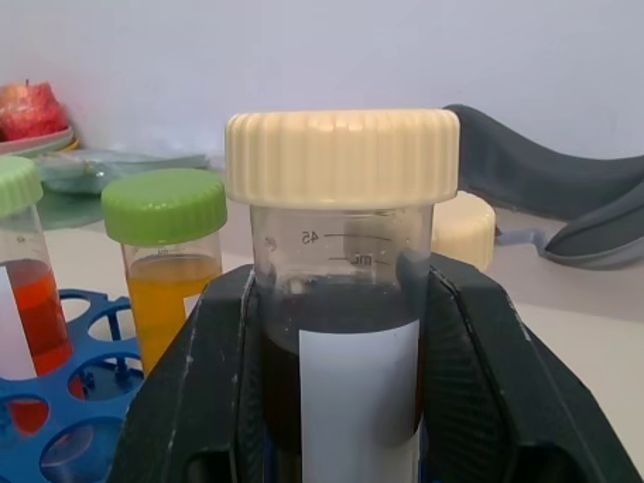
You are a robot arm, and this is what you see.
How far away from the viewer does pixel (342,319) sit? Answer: 7.4 cm
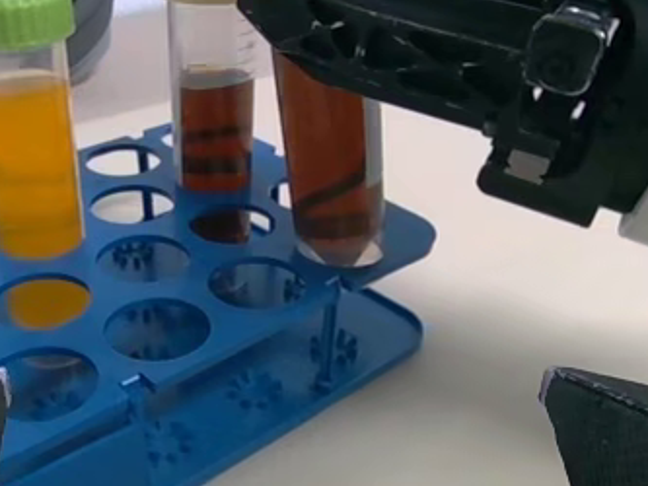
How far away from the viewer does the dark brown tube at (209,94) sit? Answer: 25.0 cm
